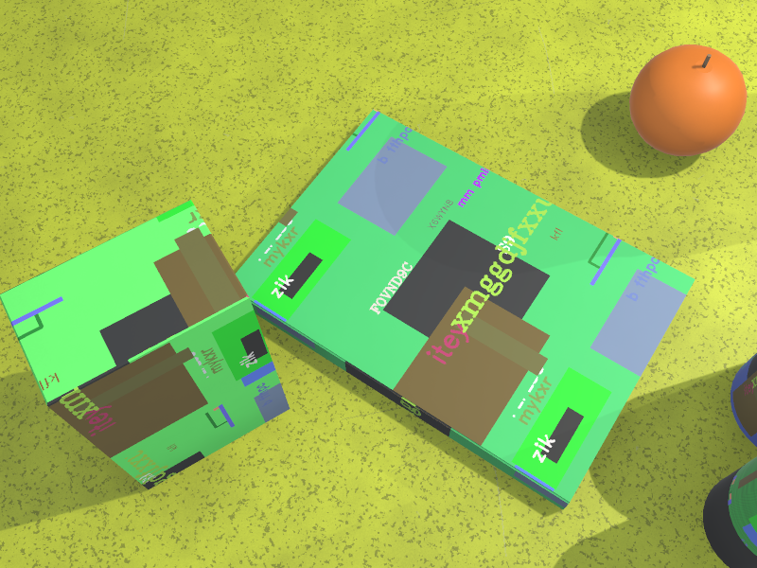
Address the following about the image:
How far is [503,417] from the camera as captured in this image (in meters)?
0.477

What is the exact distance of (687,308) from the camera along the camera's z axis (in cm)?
52.5

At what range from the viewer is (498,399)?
0.482 metres

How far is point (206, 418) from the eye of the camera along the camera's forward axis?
44.1 centimetres

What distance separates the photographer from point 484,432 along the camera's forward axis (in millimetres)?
474

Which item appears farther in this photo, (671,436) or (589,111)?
(589,111)

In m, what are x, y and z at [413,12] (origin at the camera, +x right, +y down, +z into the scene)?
(0.028, -0.212, 0.642)

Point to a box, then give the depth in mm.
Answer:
(149, 346), 349 mm

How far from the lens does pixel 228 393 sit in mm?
430

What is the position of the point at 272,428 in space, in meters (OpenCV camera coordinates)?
(-0.064, 0.087, 0.495)

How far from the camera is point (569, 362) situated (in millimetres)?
492

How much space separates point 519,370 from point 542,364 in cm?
1.5

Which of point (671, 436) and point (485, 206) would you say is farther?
point (485, 206)

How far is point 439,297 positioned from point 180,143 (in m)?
0.225

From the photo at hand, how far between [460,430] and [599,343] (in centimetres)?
10.2

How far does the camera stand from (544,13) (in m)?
0.639

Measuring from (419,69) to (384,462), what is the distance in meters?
0.298
